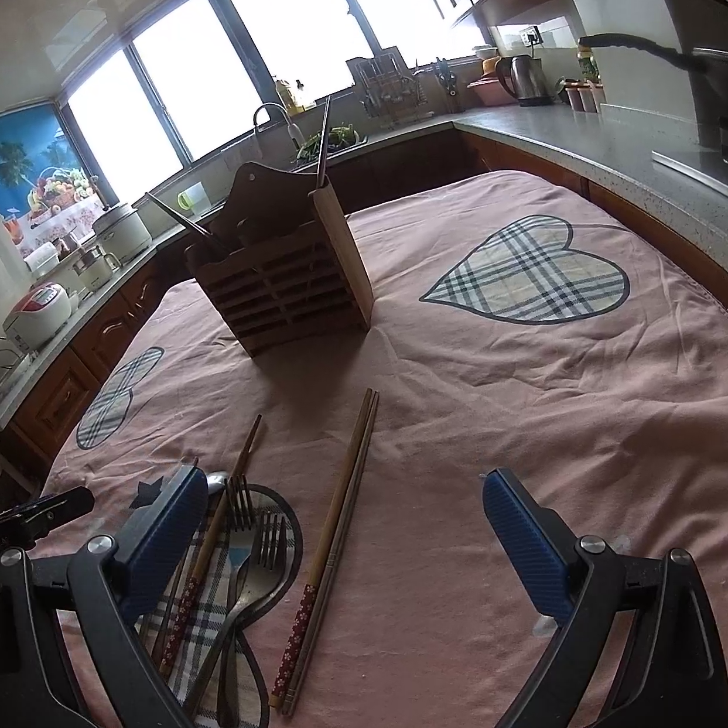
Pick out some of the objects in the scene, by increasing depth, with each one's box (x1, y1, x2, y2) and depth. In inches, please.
1. wooden chopstick: [281, 392, 379, 716], 6.3 in
2. silver fork: [183, 512, 286, 721], 7.5 in
3. wooden chopstick: [159, 414, 262, 678], 7.5 in
4. silver fork: [217, 474, 256, 728], 8.9 in
5. wooden utensil holder: [187, 182, 374, 357], 12.4 in
6. green leafy vegetable: [297, 124, 358, 164], 52.7 in
7. yellow bottle: [275, 79, 303, 117], 56.3 in
8. white rice cooker: [93, 203, 152, 266], 58.3 in

